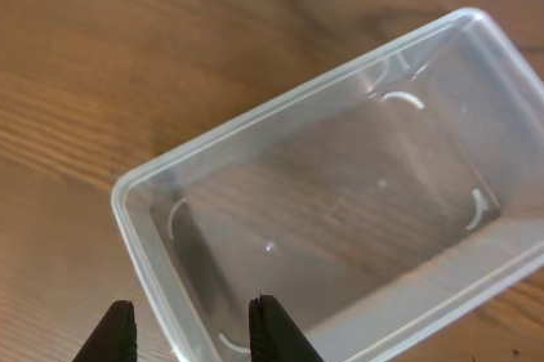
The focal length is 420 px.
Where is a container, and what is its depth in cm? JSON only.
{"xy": [389, 192], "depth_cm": 38.8}
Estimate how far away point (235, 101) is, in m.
0.403
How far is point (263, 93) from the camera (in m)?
0.406
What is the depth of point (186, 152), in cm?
29.0
